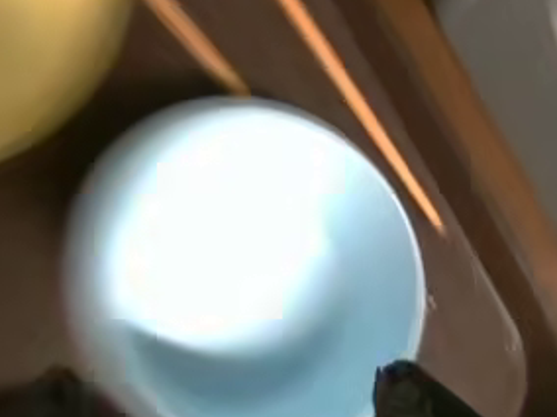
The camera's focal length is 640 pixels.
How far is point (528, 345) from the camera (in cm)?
29.4
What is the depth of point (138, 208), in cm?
25.8
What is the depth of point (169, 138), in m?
0.266
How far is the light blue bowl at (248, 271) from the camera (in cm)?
25.6
